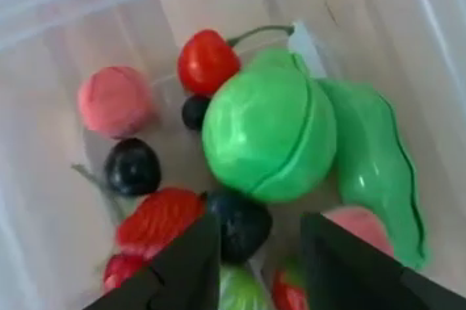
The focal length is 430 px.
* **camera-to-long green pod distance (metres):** 0.152
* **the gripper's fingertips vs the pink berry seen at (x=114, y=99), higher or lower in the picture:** lower
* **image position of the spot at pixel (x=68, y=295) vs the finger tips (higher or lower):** lower
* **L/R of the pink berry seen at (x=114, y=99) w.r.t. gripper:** left
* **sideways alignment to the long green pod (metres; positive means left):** -0.043
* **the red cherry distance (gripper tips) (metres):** 0.080
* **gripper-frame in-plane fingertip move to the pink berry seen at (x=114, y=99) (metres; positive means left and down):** [+0.054, -0.022]
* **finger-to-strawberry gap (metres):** 0.061
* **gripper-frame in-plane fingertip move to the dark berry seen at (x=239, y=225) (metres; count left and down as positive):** [+0.006, +0.021]
